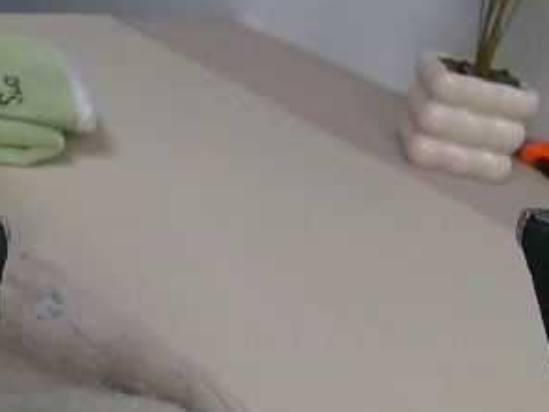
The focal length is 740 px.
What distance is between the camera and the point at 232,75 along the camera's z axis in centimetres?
71.0

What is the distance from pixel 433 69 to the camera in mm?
611

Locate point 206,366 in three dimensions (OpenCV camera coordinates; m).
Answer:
(-0.028, 0.066, 0.304)

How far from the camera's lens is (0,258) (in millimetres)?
94

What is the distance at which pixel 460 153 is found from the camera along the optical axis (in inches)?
23.97

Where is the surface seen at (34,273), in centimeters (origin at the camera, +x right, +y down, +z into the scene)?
(-9.6, 2.7, 28.6)

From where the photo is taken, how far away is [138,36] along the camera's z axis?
0.748m

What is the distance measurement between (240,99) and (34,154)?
25.7cm

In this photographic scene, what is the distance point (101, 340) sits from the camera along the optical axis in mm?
263

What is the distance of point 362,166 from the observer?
0.579 meters

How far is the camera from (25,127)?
0.427 meters

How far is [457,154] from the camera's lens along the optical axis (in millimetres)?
609

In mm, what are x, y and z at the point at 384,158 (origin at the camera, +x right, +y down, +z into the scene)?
(89, -39, 607)
